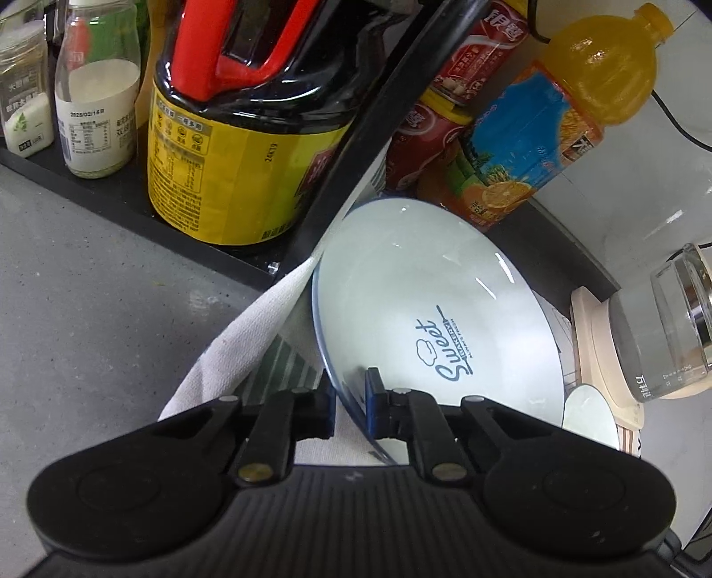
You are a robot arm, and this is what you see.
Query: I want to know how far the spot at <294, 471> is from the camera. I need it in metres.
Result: approximately 0.059 m
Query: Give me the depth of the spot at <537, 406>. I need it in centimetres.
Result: approximately 19.3 cm
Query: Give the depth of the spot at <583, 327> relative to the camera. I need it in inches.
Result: approximately 12.2 in
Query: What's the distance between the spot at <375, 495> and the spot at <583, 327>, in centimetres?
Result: approximately 36.6 cm
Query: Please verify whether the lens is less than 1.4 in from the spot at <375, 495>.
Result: no
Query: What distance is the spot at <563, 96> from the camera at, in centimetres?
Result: approximately 15.4 cm
